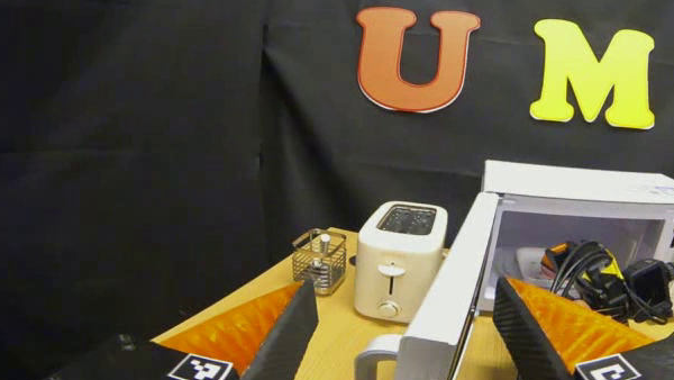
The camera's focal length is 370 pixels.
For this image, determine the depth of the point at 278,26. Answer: Looks like 890 millimetres.
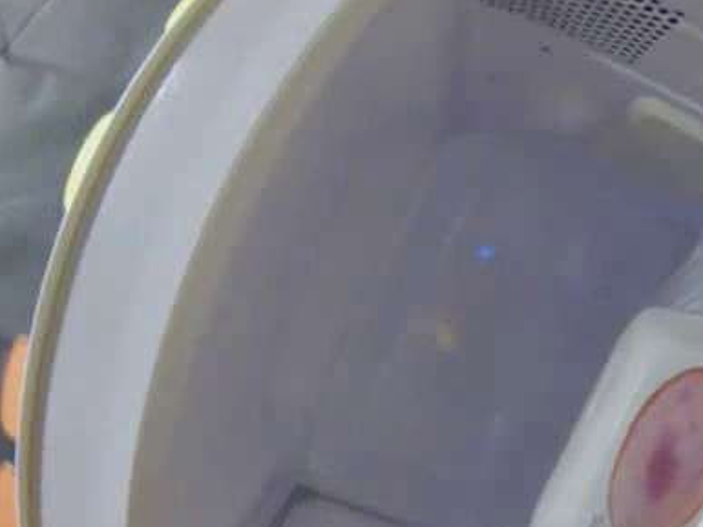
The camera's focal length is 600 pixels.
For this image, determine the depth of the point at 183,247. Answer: Looks like 115 millimetres.
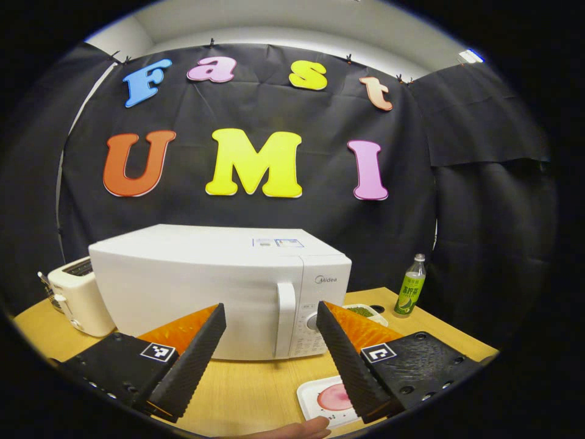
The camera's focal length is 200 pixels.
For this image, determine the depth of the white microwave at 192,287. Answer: Looks like 213 millimetres.
